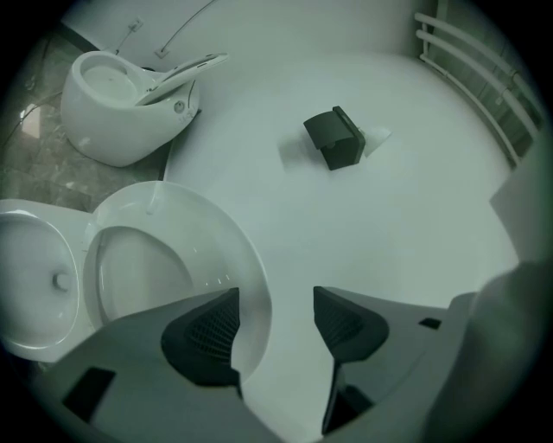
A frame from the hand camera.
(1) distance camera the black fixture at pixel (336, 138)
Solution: 30.5 centimeters.
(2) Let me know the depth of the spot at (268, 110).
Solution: 54.2 centimeters.
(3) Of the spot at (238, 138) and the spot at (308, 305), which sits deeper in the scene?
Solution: The spot at (238, 138).
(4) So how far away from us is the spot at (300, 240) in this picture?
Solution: 39.6 centimeters.
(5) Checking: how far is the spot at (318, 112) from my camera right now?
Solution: 45.6 centimeters.
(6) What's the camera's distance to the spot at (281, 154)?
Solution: 46.9 centimeters.
